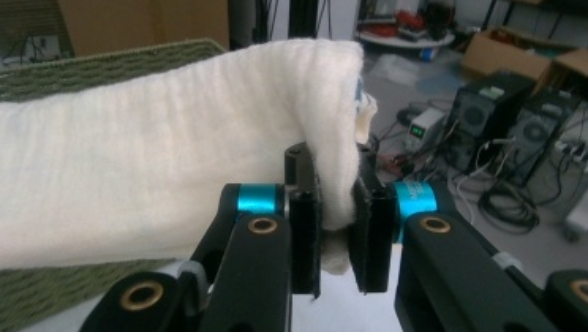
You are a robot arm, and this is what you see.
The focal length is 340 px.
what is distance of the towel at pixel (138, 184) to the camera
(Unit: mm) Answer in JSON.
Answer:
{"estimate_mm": 136}
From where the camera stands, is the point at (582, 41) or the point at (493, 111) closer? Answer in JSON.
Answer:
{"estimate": "point at (493, 111)"}
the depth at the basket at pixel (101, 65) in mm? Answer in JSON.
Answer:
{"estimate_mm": 434}
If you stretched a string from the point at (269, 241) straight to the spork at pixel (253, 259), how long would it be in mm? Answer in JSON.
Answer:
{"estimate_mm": null}
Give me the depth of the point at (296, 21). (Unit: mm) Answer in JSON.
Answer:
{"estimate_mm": 1264}
